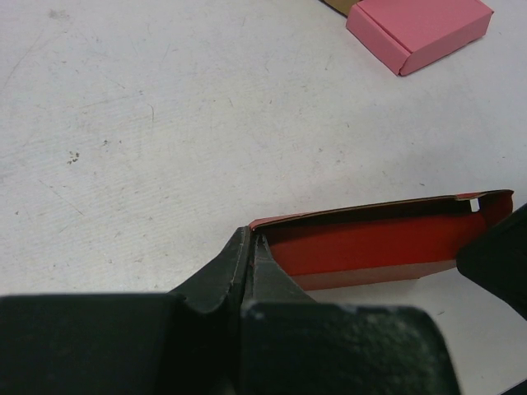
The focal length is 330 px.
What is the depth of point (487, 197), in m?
0.157
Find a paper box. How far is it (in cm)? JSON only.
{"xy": [408, 239], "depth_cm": 15.5}
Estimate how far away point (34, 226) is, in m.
0.228
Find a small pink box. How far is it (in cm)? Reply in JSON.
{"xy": [408, 33], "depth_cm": 30.2}
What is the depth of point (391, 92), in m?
0.304
